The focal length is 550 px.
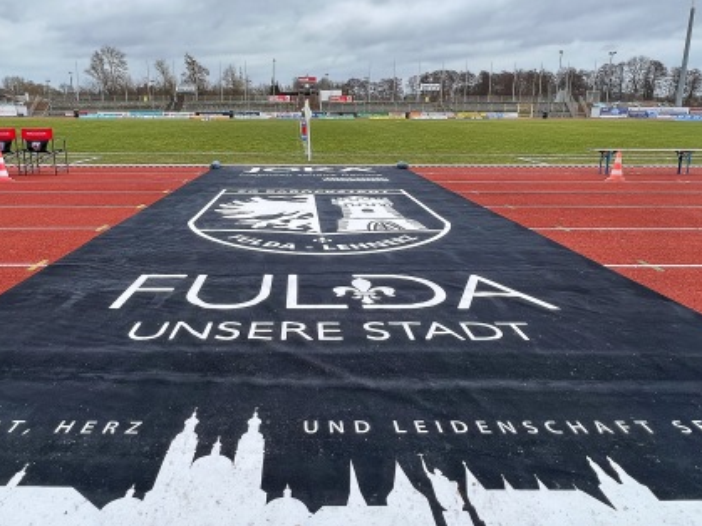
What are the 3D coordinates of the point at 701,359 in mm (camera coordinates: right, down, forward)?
(2685, 731, 4550)

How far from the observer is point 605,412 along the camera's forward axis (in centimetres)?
374

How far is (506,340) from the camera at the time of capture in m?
4.78

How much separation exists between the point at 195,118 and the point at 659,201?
69863 mm

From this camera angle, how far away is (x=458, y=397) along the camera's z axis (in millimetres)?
3817

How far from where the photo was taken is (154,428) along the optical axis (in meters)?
3.35

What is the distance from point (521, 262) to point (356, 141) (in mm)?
24964

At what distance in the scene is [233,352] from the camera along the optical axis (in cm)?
439

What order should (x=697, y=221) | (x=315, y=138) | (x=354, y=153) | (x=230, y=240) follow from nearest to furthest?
(x=230, y=240), (x=697, y=221), (x=354, y=153), (x=315, y=138)

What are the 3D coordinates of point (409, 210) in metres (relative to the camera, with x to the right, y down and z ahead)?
(1.11, -1.03, 10.79)

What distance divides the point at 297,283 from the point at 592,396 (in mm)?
3185

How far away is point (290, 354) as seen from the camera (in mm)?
4387

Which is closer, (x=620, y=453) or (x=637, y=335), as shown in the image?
(x=620, y=453)

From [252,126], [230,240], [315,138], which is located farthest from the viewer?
[252,126]

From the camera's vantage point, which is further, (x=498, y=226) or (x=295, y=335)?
(x=498, y=226)

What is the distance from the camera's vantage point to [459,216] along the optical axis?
10.2 metres

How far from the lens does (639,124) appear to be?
182ft

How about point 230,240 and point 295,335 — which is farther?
point 230,240

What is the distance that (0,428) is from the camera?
328 centimetres

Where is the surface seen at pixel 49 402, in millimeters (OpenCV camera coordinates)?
(-1978, 915, 3559)

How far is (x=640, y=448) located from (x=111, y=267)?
18.8 feet

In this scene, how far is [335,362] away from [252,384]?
2.26ft

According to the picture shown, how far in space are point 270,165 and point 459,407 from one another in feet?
52.9
